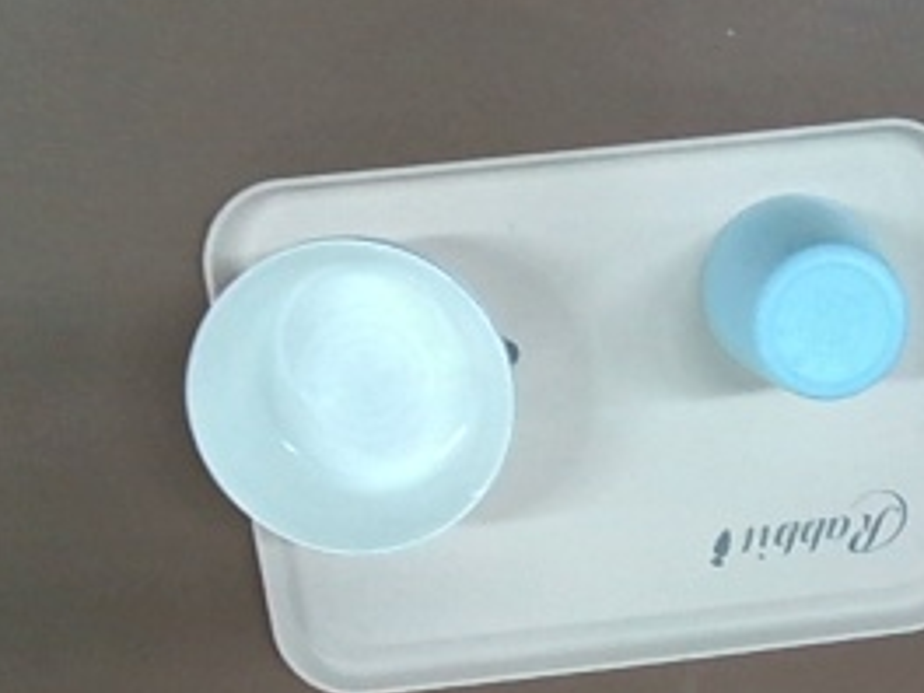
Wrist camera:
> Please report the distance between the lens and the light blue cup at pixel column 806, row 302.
Approximately 47.4 cm.
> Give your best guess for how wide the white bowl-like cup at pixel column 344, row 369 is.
The white bowl-like cup at pixel column 344, row 369: about 11.8 cm.
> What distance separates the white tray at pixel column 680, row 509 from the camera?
Somewhere near 58.3 cm.
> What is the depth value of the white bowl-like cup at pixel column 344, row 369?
I'd say 53.7 cm.
